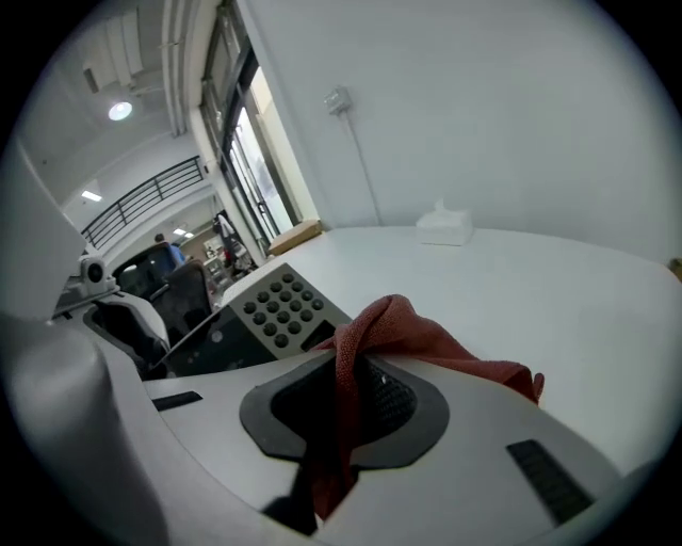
From the camera's point of view, which is nearer: pixel [344, 212] or the white tissue box at [444, 224]?
Answer:
The white tissue box at [444, 224]
Give me the range from the camera to pixel [357, 211]. Answer in mm.
Answer:
683 mm
What's farther from the viewpoint: pixel [356, 181] or pixel [252, 249]?
Answer:
Pixel [252, 249]
closer one? pixel [428, 261] / pixel [358, 123]
Answer:
Pixel [428, 261]
what is distance between pixel [358, 123] and the white tissue box at [444, 224]
Answer in mm.
Answer:
471 mm
Find out if pixel [308, 205] is farther than 2100 mm from the camera
Answer yes or no.
Answer:
No
what is distance between pixel [357, 211] and pixel [428, 261]
Answer in mm.
Answer:
478 mm
Using depth, how far is pixel [308, 205] from pixel [252, 249]? Answer in mm.
Answer:
2784 mm
